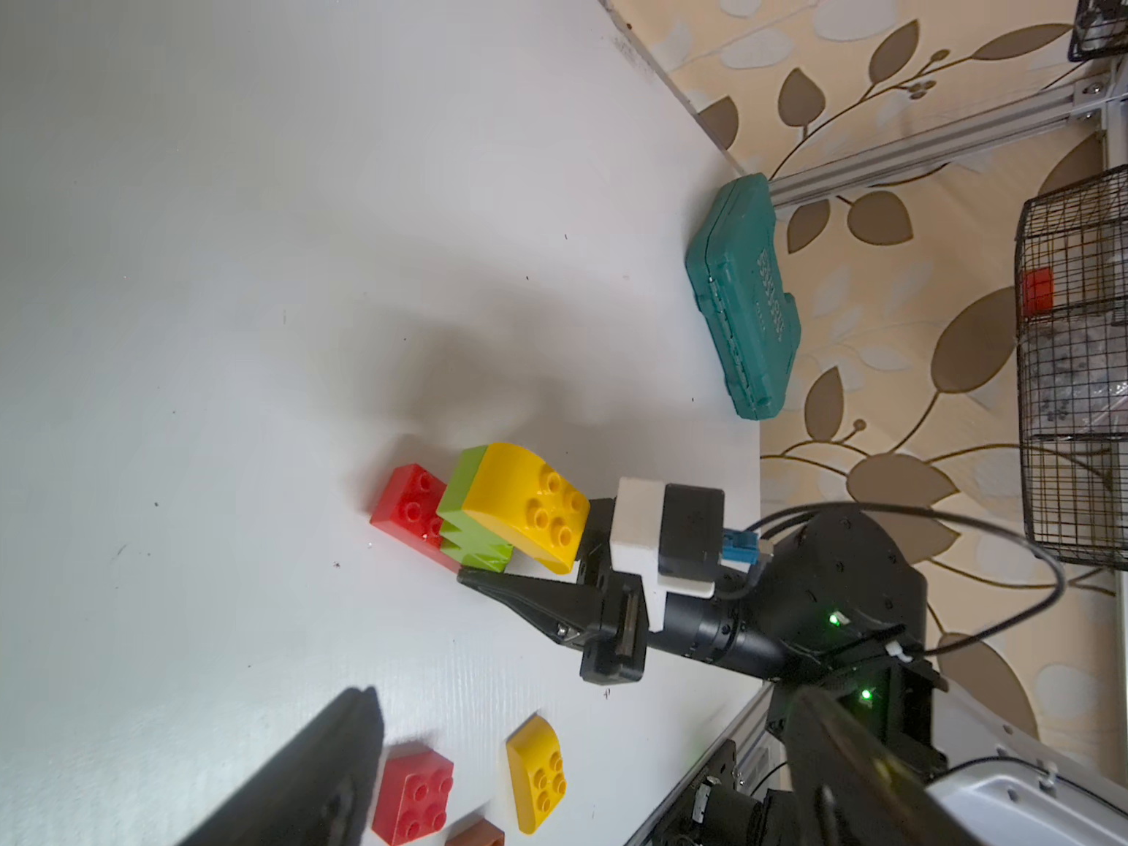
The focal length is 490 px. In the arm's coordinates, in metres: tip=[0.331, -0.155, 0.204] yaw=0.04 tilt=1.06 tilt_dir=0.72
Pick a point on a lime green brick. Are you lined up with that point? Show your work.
Lime green brick: pixel (467, 524)
Going straight down, the gripper lands at: (221, 597)
Error right in the image ≈ 0.080 m
Error up in the image ≈ 0.027 m
Image right, in the arm's axes = (cos(yaw), sin(yaw)) = (cos(0.04), sin(0.04)) = (0.999, 0.040)
Image up, in the arm's axes = (-sin(yaw), cos(yaw)) = (-0.040, 0.999)
Move = error right · image right + error up · image up = 0.080 · (0.999, 0.040) + 0.027 · (-0.040, 0.999) = (0.079, 0.030) m
Goal = tip + move = (0.331, -0.155) + (0.079, 0.030) = (0.410, -0.125) m
Length of the move = √(0.079² + 0.030²) = 0.085 m
Lined up (within 0.02 m)? 0.085 ≥ 0.02, so no
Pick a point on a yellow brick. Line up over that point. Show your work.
Yellow brick: pixel (531, 500)
Going straight down, the gripper lands at: (221, 597)
Error right in the image ≈ 0.091 m
Error up in the image ≈ 0.037 m
Image right, in the arm's axes = (cos(yaw), sin(yaw)) = (cos(0.04), sin(0.04)) = (0.999, 0.040)
Image up, in the arm's axes = (-sin(yaw), cos(yaw)) = (-0.040, 0.999)
Move = error right · image right + error up · image up = 0.091 · (0.999, 0.040) + 0.037 · (-0.040, 0.999) = (0.089, 0.041) m
Goal = tip + move = (0.331, -0.155) + (0.089, 0.041) = (0.420, -0.114) m
Length of the move = √(0.089² + 0.041²) = 0.098 m
Already lined up (within 0.02 m)? 0.098 ≥ 0.02, so no
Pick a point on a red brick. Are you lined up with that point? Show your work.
Red brick: pixel (408, 504)
Going straight down, the gripper lands at: (221, 597)
Error right in the image ≈ 0.072 m
Error up in the image ≈ 0.035 m
Image right, in the arm's axes = (cos(yaw), sin(yaw)) = (cos(0.04), sin(0.04)) = (0.999, 0.040)
Image up, in the arm's axes = (-sin(yaw), cos(yaw)) = (-0.040, 0.999)
Move = error right · image right + error up · image up = 0.072 · (0.999, 0.040) + 0.035 · (-0.040, 0.999) = (0.071, 0.038) m
Goal = tip + move = (0.331, -0.155) + (0.071, 0.038) = (0.402, -0.117) m
Length of the move = √(0.071² + 0.038²) = 0.081 m
Lined up (within 0.02 m)? 0.081 ≥ 0.02, so no
